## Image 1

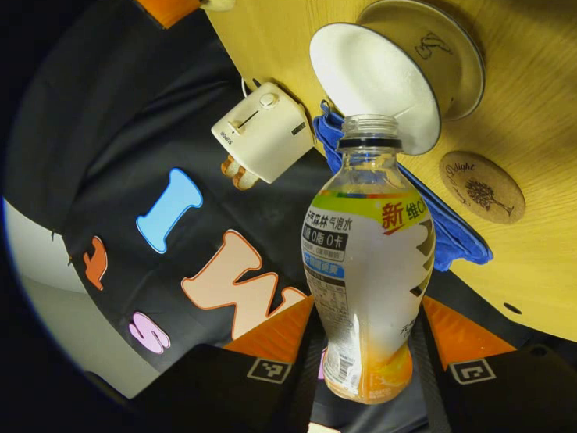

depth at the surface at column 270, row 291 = 665 millimetres
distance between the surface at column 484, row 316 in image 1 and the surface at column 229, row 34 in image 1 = 1054 millimetres
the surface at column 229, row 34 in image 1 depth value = 399 millimetres
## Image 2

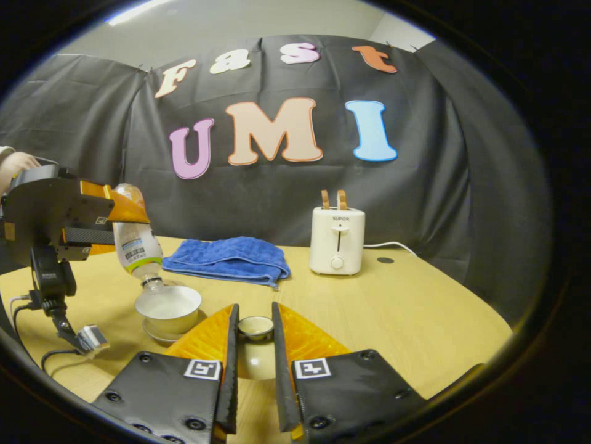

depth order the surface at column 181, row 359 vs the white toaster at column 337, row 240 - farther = the white toaster at column 337, row 240
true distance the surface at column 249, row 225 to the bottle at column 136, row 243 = 604 millimetres
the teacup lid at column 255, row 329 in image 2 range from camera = 109 millimetres
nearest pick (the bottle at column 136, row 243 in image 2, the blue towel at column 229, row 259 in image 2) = the bottle
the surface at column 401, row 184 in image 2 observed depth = 607 millimetres
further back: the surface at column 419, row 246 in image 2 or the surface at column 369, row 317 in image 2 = the surface at column 419, row 246 in image 2
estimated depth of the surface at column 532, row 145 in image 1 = 87 millimetres
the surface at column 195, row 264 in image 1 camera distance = 747 millimetres
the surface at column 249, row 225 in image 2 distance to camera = 783 millimetres
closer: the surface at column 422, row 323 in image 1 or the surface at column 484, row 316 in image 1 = the surface at column 422, row 323 in image 1
